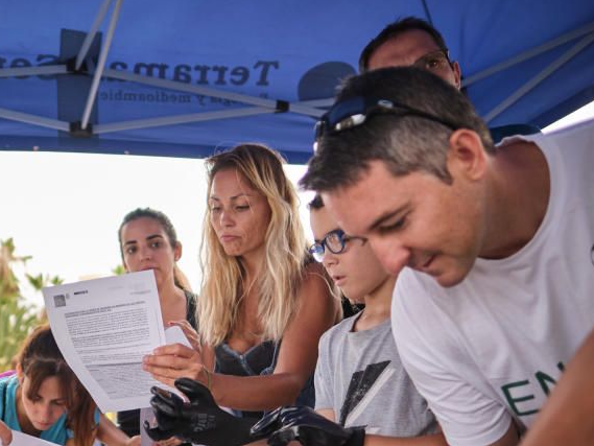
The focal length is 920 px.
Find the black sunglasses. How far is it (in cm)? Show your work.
Location: (364, 112)
Edges: (316, 120), (462, 124)
Size in pixels = √((462 - 316)² + (124 - 120)²) = 146 px
True size ≈ 17.2 cm
Distance from the camera = focal length · true size / size in pixels = 920 · 17.2 / 146 = 108.4 cm
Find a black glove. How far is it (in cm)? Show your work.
Location: (196, 418)
Edges: (150, 401), (255, 438)
Size in pixels = √((255 - 150)² + (438 - 401)²) = 111 px
True size ≈ 19.0 cm
Distance from the camera = focal length · true size / size in pixels = 920 · 19.0 / 111 = 157.5 cm
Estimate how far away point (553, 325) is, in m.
1.145
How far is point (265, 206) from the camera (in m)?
2.014
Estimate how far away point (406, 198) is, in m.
1.064
